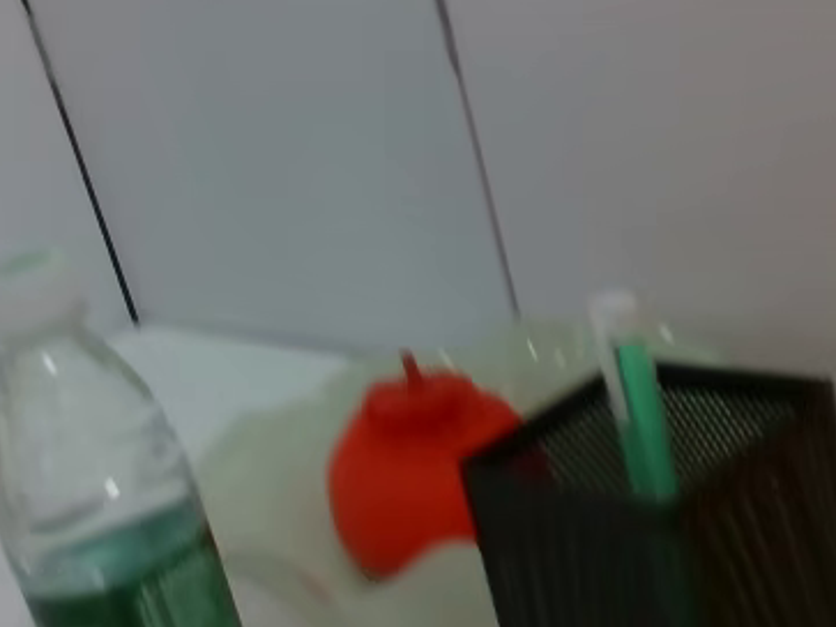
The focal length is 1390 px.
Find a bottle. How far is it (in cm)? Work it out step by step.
Location: (90, 482)
Edge pixels: (9, 561), (197, 498)
Size in pixels = √((197 - 9)² + (561 - 498)²) = 198 px
Real size ≈ 5.7 cm
Distance from the camera = focal length · real size / size in pixels = 1390 · 5.7 / 198 = 40.0 cm
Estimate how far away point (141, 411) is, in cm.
41.8
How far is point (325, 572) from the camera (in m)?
0.54
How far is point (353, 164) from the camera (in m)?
0.74
